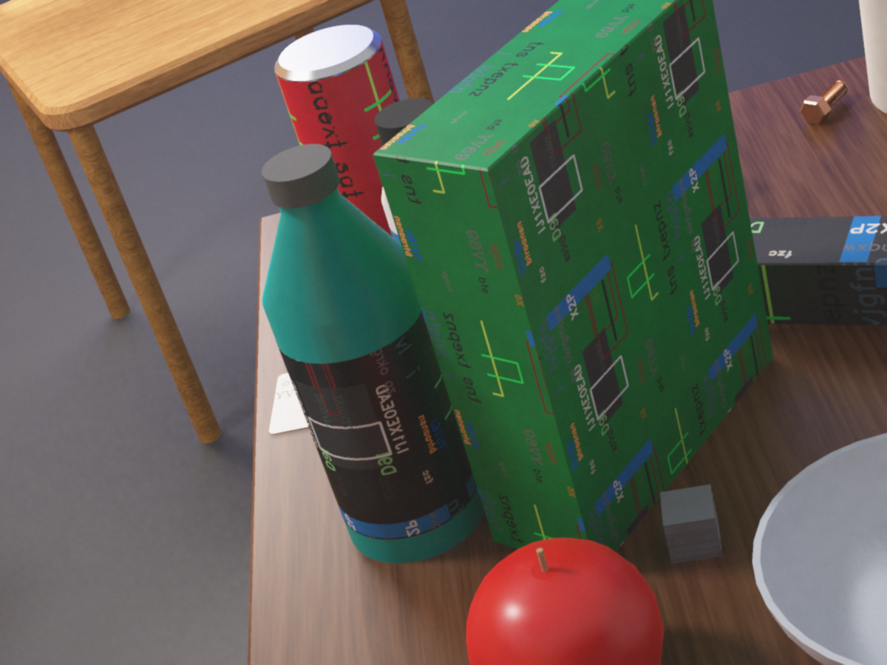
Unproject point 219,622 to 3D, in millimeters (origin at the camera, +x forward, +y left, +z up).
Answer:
(1662, 232, -300)

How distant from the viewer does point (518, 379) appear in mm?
655

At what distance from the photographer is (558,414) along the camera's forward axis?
25.87 inches

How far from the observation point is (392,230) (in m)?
0.82

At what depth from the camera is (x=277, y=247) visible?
2.223ft

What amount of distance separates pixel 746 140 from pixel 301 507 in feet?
1.24

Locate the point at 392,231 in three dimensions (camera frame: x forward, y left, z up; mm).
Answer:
(823, 26, 52)

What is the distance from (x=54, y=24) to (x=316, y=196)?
4.419ft

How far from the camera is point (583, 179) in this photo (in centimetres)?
64.1

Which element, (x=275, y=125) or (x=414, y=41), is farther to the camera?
(x=275, y=125)

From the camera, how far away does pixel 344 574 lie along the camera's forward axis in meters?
0.75

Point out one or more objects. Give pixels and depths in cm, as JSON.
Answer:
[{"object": "box", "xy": [584, 261], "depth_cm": 65.2}, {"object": "bottle", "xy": [364, 367], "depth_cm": 68.1}]

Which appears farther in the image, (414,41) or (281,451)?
(414,41)

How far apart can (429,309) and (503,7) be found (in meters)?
2.21

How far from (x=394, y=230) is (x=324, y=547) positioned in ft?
0.55

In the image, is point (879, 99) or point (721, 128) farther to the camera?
point (879, 99)

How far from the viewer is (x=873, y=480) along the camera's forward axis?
2.222 ft

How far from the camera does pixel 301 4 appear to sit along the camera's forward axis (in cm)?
175.4
